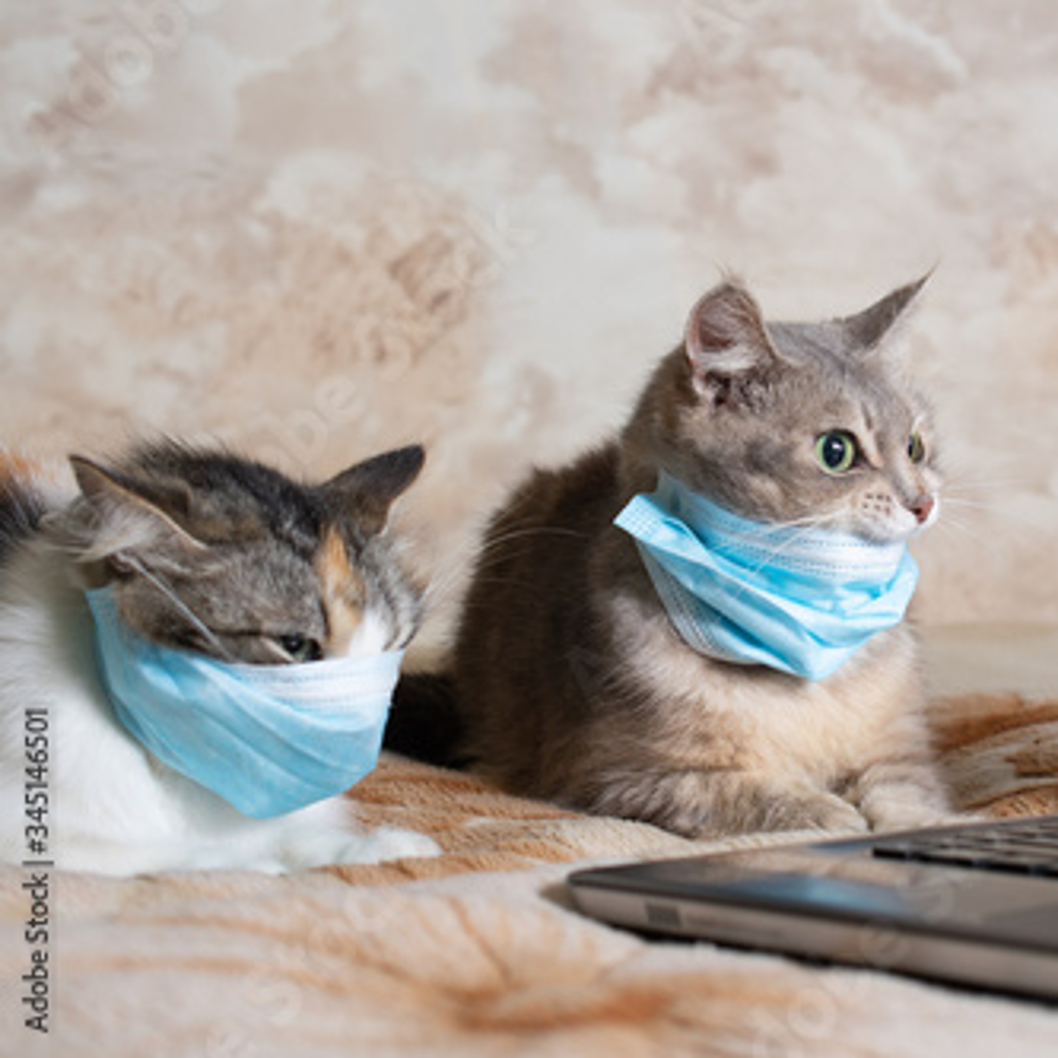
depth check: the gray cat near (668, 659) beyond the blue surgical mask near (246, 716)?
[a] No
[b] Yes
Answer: b
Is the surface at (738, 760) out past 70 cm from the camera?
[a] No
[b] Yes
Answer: b
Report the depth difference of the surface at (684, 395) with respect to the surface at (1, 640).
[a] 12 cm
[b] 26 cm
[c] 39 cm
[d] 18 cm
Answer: d
